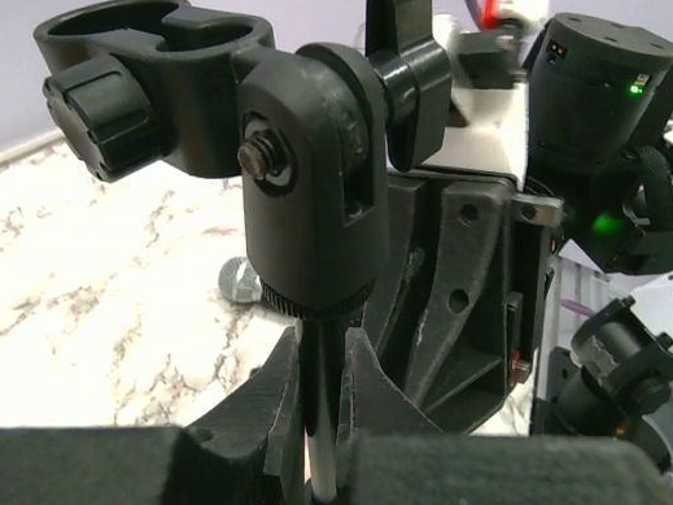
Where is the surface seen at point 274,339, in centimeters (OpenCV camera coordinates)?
(-6.5, 9.1, 53.2)

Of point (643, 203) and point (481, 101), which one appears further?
point (643, 203)

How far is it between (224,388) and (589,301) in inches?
20.33

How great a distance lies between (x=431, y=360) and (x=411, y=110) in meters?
0.12

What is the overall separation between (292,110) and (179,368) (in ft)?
1.50

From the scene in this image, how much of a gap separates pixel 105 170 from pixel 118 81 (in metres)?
0.01

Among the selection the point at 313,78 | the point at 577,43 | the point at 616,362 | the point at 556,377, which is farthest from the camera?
the point at 556,377

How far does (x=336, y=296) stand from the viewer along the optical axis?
86 mm

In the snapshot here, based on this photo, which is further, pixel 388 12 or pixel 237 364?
pixel 237 364

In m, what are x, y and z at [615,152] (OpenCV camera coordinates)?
(0.134, -0.048, 0.241)

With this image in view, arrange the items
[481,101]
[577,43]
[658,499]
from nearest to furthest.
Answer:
[658,499], [481,101], [577,43]

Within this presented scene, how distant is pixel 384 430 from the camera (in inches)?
3.02

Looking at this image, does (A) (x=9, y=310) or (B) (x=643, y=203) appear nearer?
(B) (x=643, y=203)

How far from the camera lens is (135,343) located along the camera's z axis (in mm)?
492

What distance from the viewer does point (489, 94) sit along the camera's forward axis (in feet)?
0.62

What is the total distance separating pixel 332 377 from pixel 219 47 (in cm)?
6.7

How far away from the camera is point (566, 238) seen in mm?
272

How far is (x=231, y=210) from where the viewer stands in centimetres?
69.5

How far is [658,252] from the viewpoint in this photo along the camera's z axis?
0.28 metres

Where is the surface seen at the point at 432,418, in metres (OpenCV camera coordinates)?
(0.038, 0.066, 0.199)

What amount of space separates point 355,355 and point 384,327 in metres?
0.09

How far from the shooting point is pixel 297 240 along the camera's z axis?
79 millimetres

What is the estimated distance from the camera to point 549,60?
232mm
